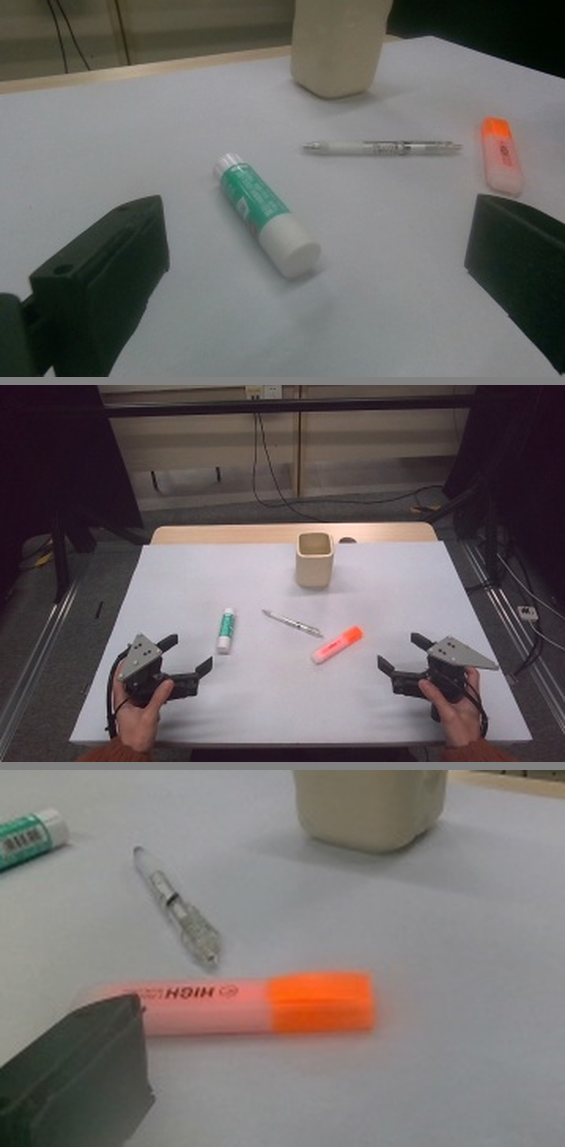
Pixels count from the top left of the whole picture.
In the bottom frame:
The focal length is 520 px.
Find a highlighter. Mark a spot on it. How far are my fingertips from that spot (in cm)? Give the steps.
Where the fingertips would meet: pixel (366, 1011), depth ≈ 11.2 cm
Highlighter: pixel (241, 1004), depth ≈ 19.9 cm
Ahead = object depth - fingertip depth = 19.9 - 11.2 = 8.7 cm
Right of the fingertips ≈ -4.1 cm
Down from the fingertips ≈ 0.3 cm
Total distance = sqrt(ahead^2 + right^2 + down^2) = sqrt(8.7^2 + (-4.1)^2 + 0.3^2) = 9.6 cm
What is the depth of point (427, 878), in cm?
29.6
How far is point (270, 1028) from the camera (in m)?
0.201
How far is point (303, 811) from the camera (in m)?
0.329
